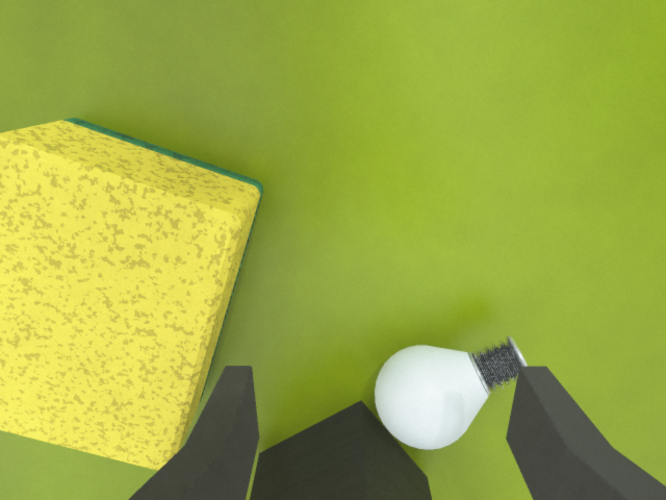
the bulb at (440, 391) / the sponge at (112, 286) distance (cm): 11.1
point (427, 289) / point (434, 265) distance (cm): 1.1
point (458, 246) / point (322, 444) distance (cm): 10.1
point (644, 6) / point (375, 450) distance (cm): 17.7
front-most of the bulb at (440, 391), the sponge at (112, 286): sponge
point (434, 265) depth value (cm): 16.4
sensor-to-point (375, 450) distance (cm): 17.4
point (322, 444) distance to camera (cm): 18.3
